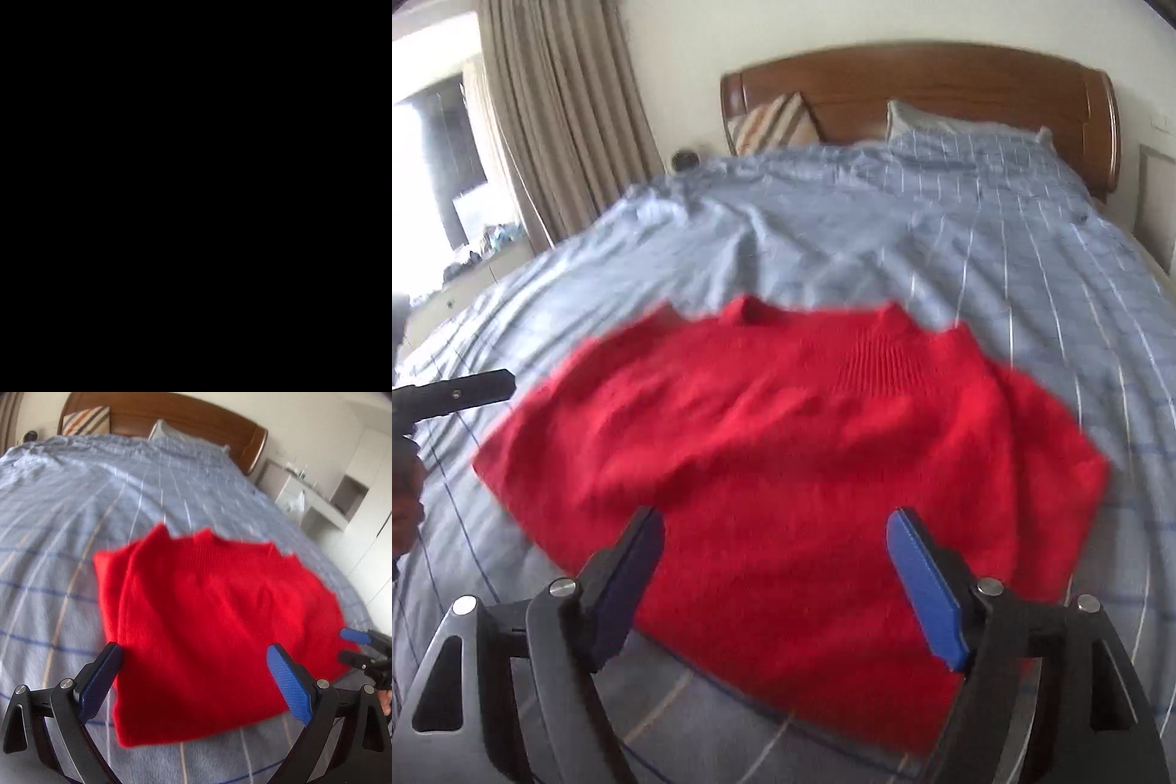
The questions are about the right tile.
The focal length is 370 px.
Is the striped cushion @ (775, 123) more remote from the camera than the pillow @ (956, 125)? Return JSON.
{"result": true}
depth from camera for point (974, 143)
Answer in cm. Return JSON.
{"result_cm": 89}
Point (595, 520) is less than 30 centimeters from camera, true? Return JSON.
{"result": true}
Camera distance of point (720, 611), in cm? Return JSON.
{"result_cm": 13}
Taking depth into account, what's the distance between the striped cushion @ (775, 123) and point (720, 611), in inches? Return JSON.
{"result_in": 69}
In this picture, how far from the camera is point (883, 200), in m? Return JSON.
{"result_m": 0.65}
